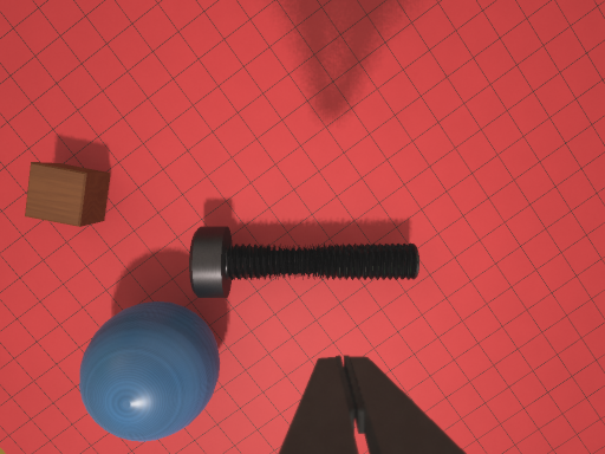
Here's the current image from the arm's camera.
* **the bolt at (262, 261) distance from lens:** 20.6 centimeters
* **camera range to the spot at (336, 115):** 22.4 centimeters
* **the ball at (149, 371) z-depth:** 17.5 centimeters
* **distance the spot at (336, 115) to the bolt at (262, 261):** 9.1 centimeters
